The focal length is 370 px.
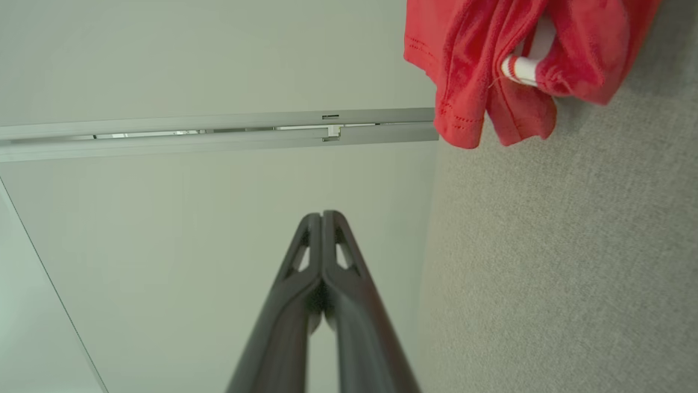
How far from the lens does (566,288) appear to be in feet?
0.628

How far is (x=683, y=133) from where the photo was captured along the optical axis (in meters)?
0.132

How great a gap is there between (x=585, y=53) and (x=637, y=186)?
0.062m

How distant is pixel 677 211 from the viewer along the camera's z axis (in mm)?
137

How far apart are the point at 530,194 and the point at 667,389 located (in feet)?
0.331

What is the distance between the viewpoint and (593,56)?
0.121 m

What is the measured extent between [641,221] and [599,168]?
28 mm

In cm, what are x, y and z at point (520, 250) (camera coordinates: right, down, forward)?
(9.8, 3.1, 22.3)

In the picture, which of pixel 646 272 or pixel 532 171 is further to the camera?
pixel 532 171

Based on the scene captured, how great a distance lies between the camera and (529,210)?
21.4 cm

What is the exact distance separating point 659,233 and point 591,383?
8.3cm

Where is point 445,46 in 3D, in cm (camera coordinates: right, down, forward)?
(4.1, -6.4, 16.1)

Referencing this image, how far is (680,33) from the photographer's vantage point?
0.127 metres

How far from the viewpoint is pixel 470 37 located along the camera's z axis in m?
0.156

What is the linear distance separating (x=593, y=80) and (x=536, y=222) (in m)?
0.101

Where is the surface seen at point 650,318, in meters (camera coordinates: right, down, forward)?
(0.116, 0.047, 0.151)

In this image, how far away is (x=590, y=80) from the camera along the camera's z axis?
126 mm

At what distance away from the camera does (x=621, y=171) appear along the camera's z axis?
156mm

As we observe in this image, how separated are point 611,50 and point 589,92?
1.4cm
